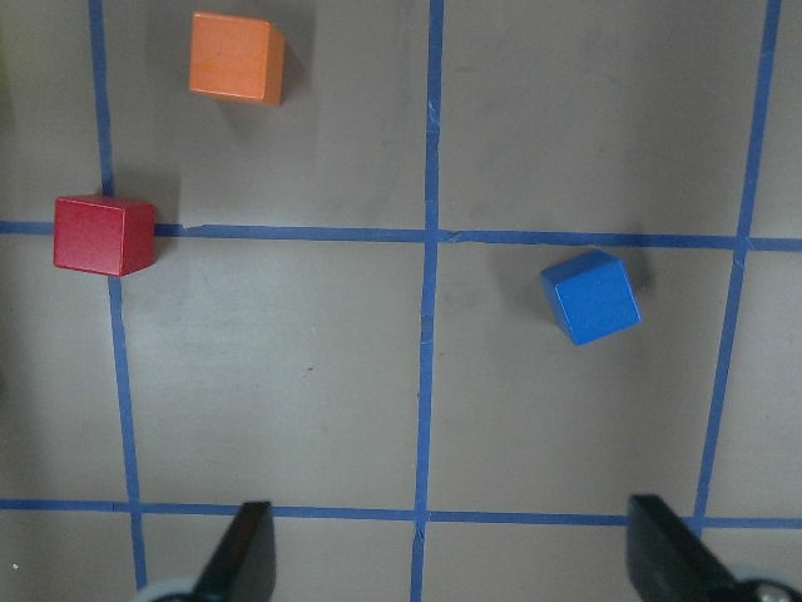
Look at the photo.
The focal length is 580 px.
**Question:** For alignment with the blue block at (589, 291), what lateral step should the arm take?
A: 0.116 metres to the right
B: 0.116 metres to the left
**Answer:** A: 0.116 metres to the right

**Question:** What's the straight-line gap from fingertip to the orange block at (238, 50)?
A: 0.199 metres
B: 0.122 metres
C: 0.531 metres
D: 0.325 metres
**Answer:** D: 0.325 metres

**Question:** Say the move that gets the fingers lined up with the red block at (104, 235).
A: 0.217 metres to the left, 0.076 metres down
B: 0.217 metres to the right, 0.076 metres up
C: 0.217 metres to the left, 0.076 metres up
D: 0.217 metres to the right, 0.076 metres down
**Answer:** C: 0.217 metres to the left, 0.076 metres up

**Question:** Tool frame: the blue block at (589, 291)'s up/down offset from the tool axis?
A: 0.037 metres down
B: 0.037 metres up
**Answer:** B: 0.037 metres up

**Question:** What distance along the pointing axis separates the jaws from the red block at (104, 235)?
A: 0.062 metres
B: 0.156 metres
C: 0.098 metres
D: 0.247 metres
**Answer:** D: 0.247 metres

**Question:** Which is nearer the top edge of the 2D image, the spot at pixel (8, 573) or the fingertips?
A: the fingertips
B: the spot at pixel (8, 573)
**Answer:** A: the fingertips

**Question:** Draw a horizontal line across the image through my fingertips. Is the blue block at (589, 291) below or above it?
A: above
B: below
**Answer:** A: above

